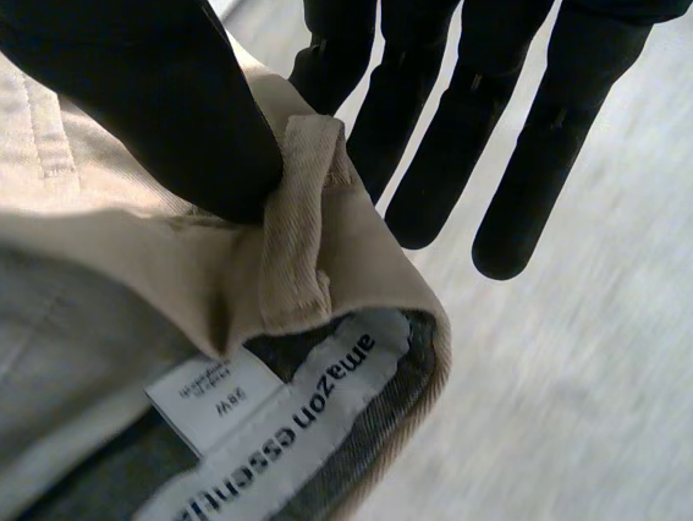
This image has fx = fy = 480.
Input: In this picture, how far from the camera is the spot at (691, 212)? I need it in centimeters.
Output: It's 61.6 cm away.
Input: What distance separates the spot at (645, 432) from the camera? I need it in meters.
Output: Roughly 0.565 m.
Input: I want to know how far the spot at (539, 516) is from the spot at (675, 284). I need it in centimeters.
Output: The distance is about 33.4 cm.
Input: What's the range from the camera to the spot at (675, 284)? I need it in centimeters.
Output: Maybe 60.0 cm.
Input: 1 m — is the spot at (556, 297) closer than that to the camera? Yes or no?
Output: yes
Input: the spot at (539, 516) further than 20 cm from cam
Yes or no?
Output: yes
